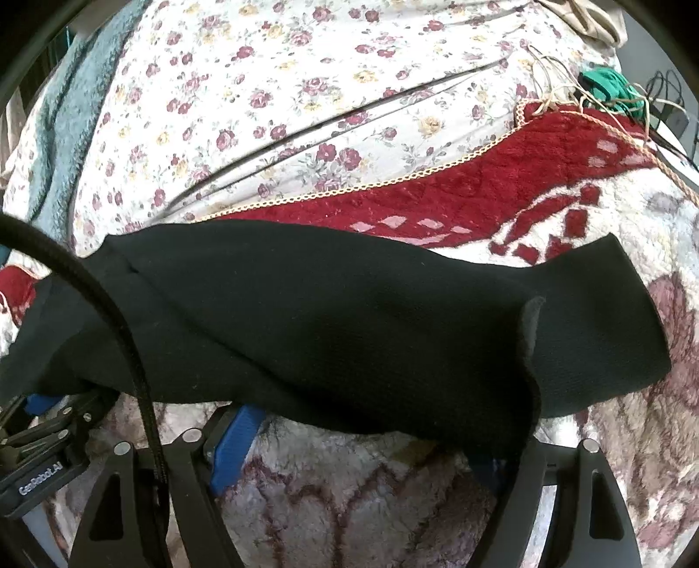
[request] Which is closer to the camera if you compare the point at (x=176, y=207) and the point at (x=161, y=431)?
[reply] the point at (x=161, y=431)
[request] Which is closer to the camera if you compare the point at (x=358, y=216) and the point at (x=329, y=442)?
[reply] the point at (x=329, y=442)
[request] Which is closer to the camera if you compare the point at (x=543, y=123) and the point at (x=475, y=524)?
[reply] the point at (x=475, y=524)
[request] Checking: how far is the point at (x=427, y=334) from my camera right now?
[reply] about 10.0 cm
[request] From the point at (x=543, y=123), how far is the point at (x=427, y=334)?
[reply] about 27.4 cm
